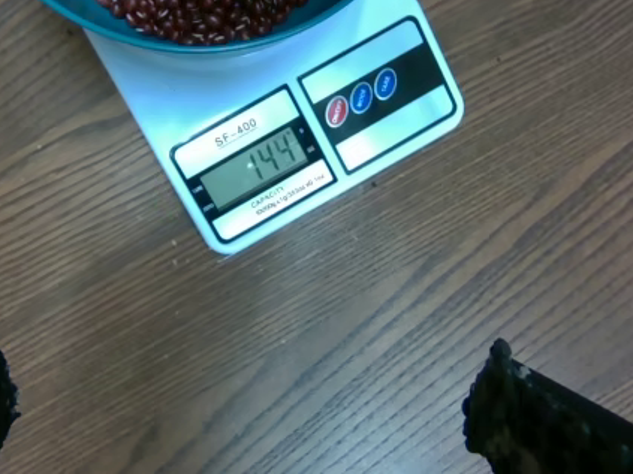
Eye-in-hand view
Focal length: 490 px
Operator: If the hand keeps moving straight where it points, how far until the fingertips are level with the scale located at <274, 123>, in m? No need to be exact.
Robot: Approximately 0.16 meters.
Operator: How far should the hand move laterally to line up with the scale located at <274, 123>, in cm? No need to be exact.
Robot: Probably 1 centimeter right.
